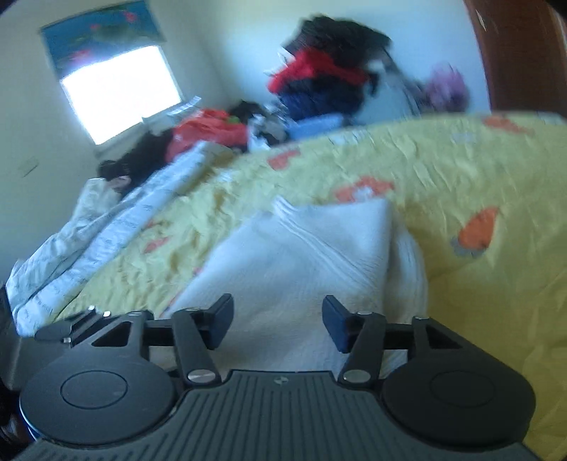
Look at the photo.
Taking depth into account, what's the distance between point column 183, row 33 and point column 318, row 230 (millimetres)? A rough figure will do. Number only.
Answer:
3109
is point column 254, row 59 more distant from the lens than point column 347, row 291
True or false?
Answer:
true
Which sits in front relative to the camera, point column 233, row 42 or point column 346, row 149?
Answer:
point column 346, row 149
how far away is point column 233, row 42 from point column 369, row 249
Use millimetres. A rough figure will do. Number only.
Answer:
2896
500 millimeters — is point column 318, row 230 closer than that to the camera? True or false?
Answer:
true
